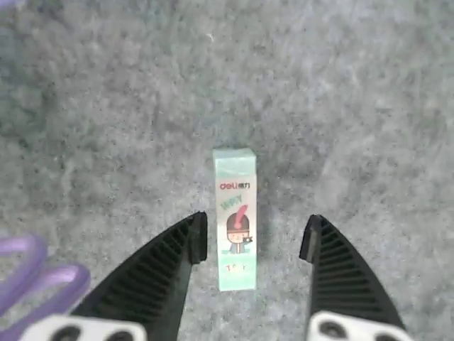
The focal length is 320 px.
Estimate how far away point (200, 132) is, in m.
0.13
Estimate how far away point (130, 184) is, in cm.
14.1
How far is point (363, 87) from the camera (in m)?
0.13
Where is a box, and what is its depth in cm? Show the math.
Pixel: (234, 163)
Edges: (216, 220), (256, 218)
Size in pixels = √((256 − 216)² + (220 − 218)²) = 40 px
Physical size ≈ 1.6 cm
Depth = focal length × physical size / size in pixels = 320 × 1.6 / 40 = 12.8 cm
